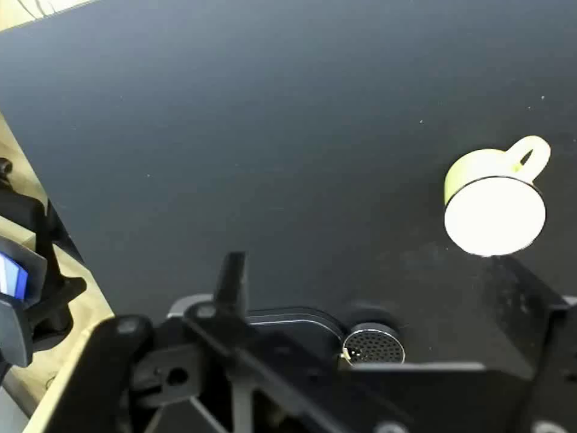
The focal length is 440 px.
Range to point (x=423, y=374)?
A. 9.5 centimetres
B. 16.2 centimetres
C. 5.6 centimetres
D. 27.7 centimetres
A. 9.5 centimetres
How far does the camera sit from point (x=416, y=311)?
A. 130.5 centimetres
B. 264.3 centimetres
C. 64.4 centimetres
C. 64.4 centimetres
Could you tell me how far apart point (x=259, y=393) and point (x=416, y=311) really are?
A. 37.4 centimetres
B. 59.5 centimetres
B. 59.5 centimetres
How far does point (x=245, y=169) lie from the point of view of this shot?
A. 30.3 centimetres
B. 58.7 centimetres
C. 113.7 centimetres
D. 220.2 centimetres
B. 58.7 centimetres
